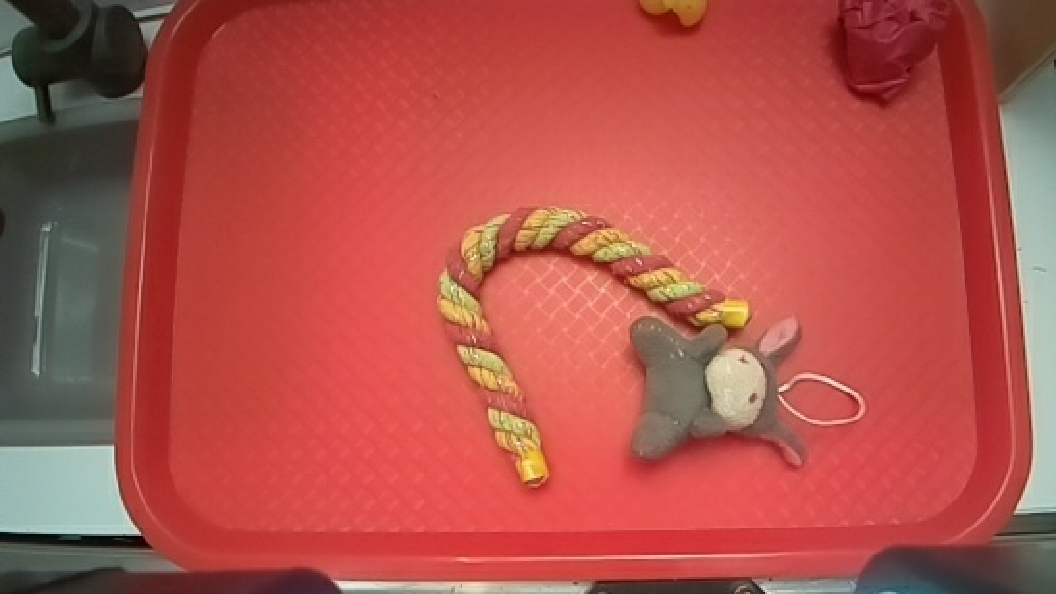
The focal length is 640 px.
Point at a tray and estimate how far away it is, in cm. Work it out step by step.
Position in the image: (291, 199)
Opposite edges: (128, 261), (1010, 253)
Apparent span = √((1010 − 128)² + (261 − 253)²) = 882 px
Real span ≈ 40.7 cm
Distance = focal length × real span ÷ apparent span = 640 × 40.7 ÷ 882 = 29.5 cm
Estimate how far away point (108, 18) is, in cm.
28.4
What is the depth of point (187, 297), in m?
0.296
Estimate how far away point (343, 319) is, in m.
0.293
